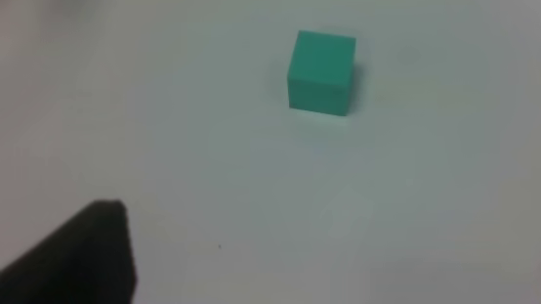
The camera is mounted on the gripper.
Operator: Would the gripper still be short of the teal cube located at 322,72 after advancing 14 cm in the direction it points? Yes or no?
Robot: yes
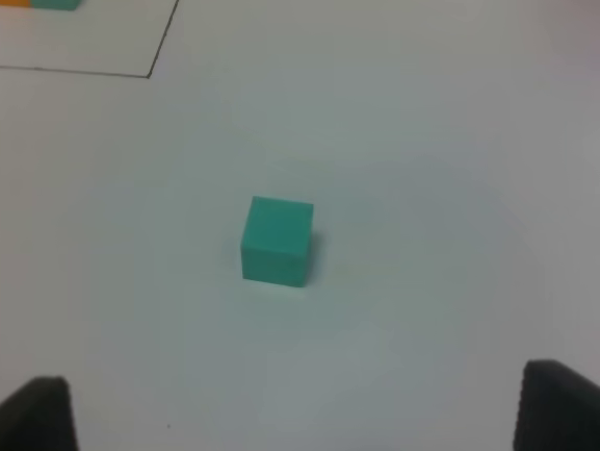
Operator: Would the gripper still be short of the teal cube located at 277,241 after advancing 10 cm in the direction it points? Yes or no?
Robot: yes
